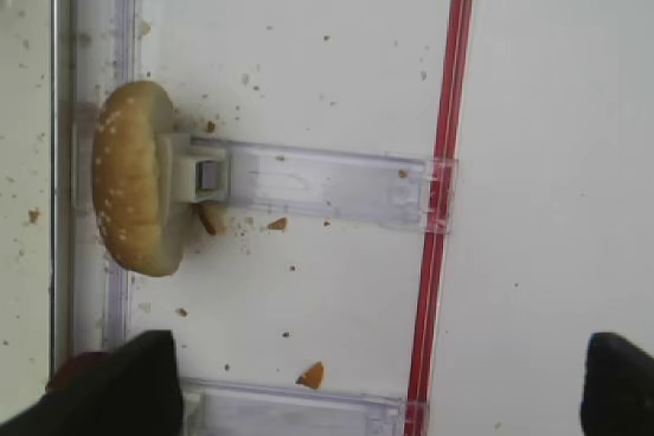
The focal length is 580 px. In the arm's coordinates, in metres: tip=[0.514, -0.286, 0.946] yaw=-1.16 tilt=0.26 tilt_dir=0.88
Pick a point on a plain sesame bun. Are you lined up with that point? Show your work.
Plain sesame bun: at (134, 177)
Where the gripper would land: (421, 229)
Gap right in the image ≈ -0.105 m
Gap up in the image ≈ 0.033 m
Image right, in the arm's axes = (cos(yaw), sin(yaw)) = (cos(-1.16), sin(-1.16)) = (0.399, -0.917)
Image up, in the arm's axes = (-sin(yaw), cos(yaw)) = (0.917, 0.399)
Move = gap right × image right + gap up × image up = -0.105 × (0.399, -0.917) + 0.033 × (0.917, 0.399) = (-0.012, 0.109) m
New position = tip + move = (0.514, -0.286) + (-0.012, 0.109) = (0.502, -0.177) m
Length of the move = √((-0.012)² + 0.109²) = 0.110 m
Lined up (within 0.02 m)? 0.110 ≥ 0.02, so no
